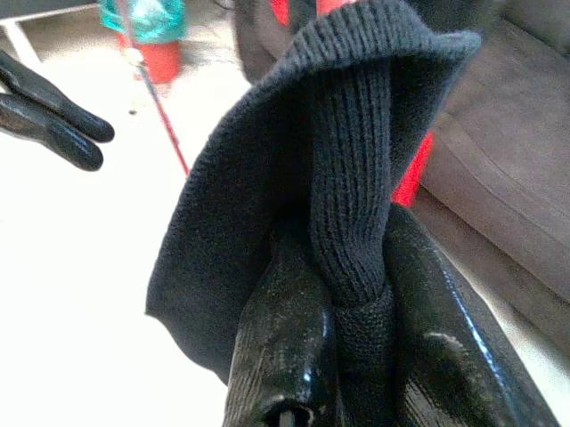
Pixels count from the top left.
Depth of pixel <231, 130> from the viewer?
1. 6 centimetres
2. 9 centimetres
1
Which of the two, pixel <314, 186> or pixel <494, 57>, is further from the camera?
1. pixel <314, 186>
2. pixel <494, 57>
2
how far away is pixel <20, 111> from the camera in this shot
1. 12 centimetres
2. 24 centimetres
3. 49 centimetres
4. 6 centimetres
2
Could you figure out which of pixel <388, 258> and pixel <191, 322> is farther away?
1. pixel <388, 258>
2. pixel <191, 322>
2
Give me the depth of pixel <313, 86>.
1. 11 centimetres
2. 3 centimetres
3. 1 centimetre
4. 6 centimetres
4
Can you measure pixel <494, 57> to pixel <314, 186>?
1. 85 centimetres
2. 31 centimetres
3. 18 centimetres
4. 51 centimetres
1
